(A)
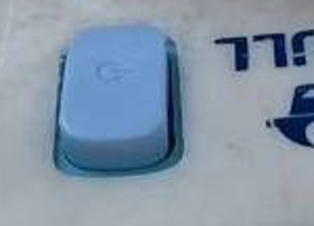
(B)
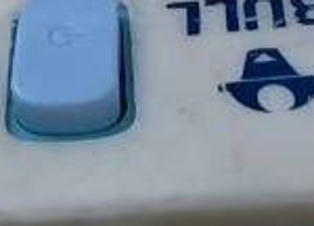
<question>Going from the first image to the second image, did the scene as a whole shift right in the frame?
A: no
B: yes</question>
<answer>A: no</answer>
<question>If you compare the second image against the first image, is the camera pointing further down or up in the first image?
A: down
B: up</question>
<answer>B: up</answer>
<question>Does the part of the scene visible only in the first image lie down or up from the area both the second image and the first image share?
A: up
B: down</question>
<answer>A: up</answer>
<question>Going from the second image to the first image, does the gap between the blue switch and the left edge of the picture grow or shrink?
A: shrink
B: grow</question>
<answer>B: grow</answer>
